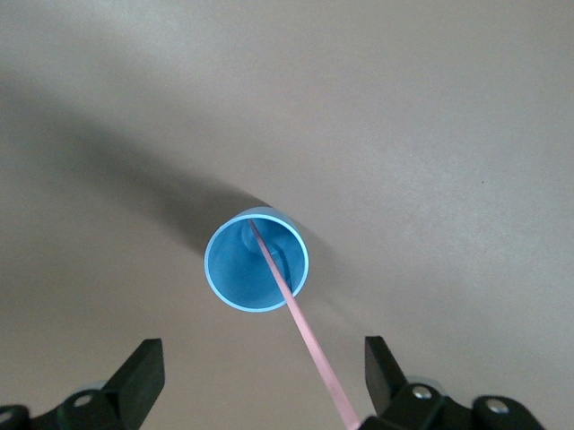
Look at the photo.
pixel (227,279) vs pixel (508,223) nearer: pixel (227,279)
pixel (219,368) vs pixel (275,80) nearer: pixel (275,80)
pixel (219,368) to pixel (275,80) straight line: 12.5 inches
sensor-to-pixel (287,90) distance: 13.2 inches
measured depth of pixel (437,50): 13.0 inches
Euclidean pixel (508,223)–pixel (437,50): 7.5 inches
